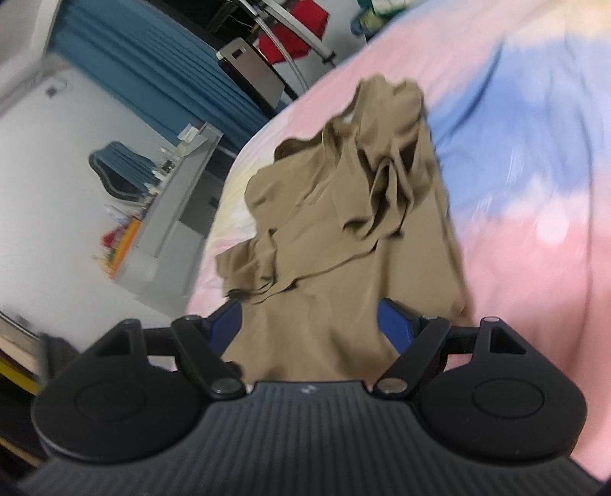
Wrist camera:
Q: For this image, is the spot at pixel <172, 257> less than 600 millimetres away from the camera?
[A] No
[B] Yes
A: A
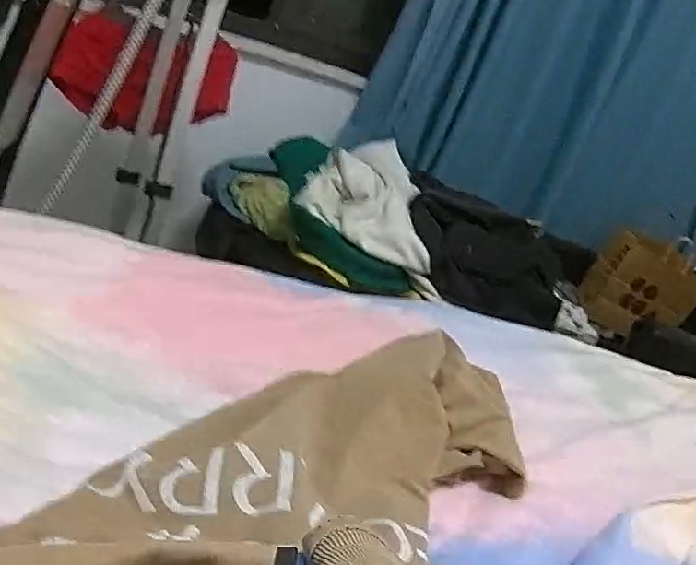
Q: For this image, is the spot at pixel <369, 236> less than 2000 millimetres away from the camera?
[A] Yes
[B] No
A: A
